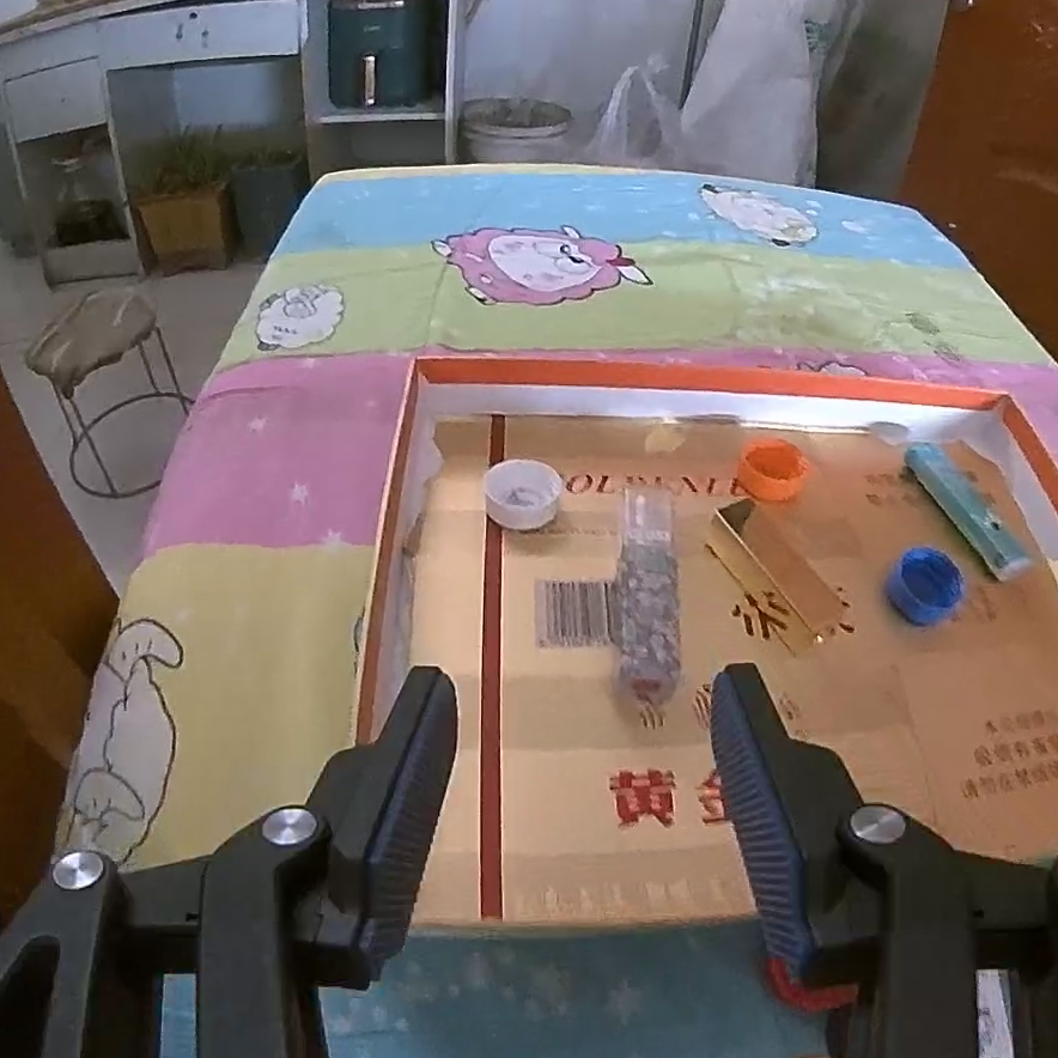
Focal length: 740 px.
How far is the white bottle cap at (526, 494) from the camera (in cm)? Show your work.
Actual size ≈ 2.9 cm
Opposite edges: (485, 494), (561, 494)
Size in the image = 561 − 485 = 76 px
Depth = focal length × actual size ÷ size in the image = 740 × 2.9 ÷ 76 = 28.2 cm
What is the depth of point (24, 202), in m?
1.36
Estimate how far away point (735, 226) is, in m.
0.51
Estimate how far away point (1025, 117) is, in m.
0.70
